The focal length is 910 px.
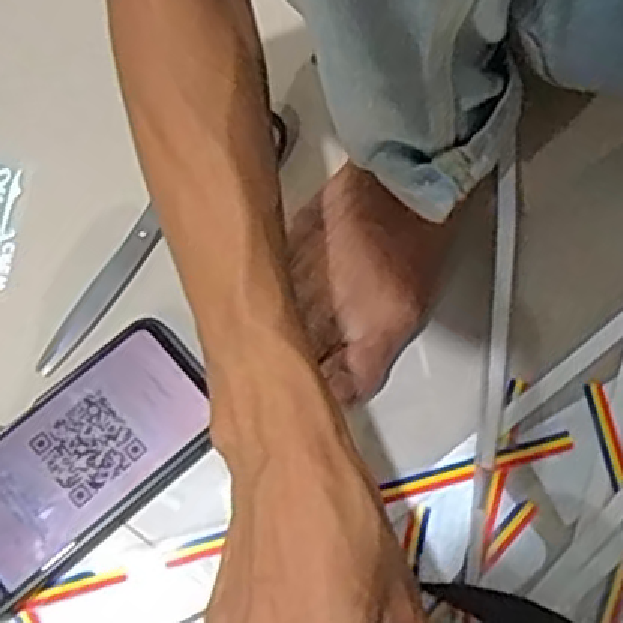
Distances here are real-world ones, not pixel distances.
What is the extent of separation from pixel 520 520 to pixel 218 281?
211mm

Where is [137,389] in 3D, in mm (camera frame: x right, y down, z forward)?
(-95, 42, 492)

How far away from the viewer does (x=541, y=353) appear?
503 millimetres

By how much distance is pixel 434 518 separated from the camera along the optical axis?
18.69 inches

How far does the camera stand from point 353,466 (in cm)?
36.1

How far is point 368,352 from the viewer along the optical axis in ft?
1.597

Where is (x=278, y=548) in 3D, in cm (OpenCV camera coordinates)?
(-1.3, 9.0, 34.9)

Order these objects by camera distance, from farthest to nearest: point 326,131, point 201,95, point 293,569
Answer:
point 326,131, point 201,95, point 293,569

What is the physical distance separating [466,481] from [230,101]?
8.97 inches

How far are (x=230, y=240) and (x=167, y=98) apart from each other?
0.224 feet

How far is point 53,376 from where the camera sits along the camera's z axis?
1.675ft

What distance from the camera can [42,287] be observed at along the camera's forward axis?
1.729 feet

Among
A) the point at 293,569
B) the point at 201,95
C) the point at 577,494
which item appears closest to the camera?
the point at 293,569

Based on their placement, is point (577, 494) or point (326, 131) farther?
point (326, 131)

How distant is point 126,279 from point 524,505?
0.827 feet

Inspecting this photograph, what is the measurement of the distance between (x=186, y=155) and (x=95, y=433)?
0.176m

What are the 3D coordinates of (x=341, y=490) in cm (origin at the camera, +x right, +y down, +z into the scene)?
(1.1, 6.9, 35.5)

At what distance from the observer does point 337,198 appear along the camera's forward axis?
510 millimetres

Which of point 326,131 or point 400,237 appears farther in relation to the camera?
point 326,131

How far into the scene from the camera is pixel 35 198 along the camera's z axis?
0.553 metres

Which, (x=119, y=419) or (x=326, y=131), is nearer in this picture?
(x=119, y=419)

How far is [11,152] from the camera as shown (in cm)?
56.1

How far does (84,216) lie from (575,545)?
1.078 ft
